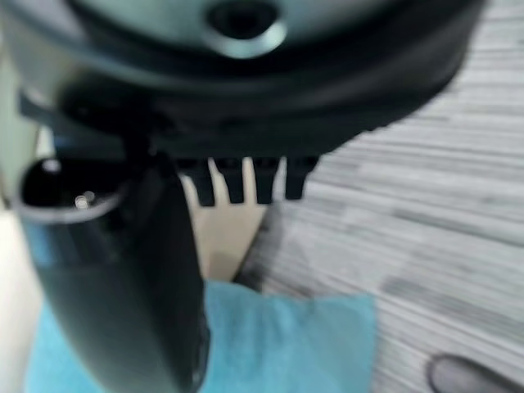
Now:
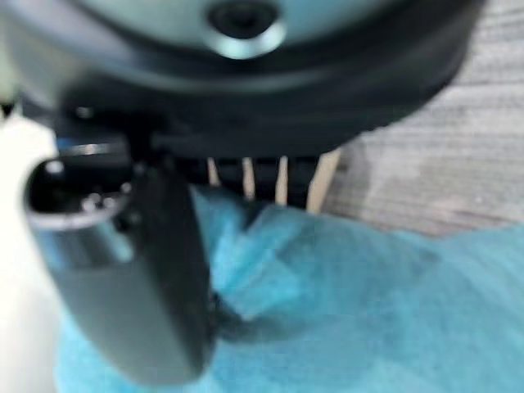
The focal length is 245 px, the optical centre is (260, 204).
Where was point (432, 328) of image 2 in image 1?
[256, 358]
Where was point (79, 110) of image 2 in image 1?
on the gripper
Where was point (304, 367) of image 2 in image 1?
hidden
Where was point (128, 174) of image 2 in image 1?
on the gripper
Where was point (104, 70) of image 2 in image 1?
on the gripper
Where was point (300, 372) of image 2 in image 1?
hidden
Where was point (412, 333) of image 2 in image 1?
[244, 360]
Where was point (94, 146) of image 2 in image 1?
moved
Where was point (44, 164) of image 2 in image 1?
on the gripper
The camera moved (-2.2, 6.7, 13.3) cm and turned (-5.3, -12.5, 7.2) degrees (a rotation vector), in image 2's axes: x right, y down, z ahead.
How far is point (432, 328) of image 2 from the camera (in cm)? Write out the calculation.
Same point in image 1: (256, 358)
Lens distortion: small
Without the rotation = (256, 358) rotated by (5.3, 12.5, -7.2) degrees = (327, 328)
Parallax in x = 327 - 432 = -105 px
Pixels from centre = 327 - 260 = 67 px
Depth = (focal length · move right - pixels from centre · move ahead) / parallax = (245 · (-2.2) - 67 · 13.3) / (-105) = (-539 - 891.1) / (-105) = -1430.1 / (-105) = 13.6 cm
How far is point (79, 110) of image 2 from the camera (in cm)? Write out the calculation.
Same point in image 1: it moves with the camera, so can't triangulate
Estimated depth ≈ 5.8 cm
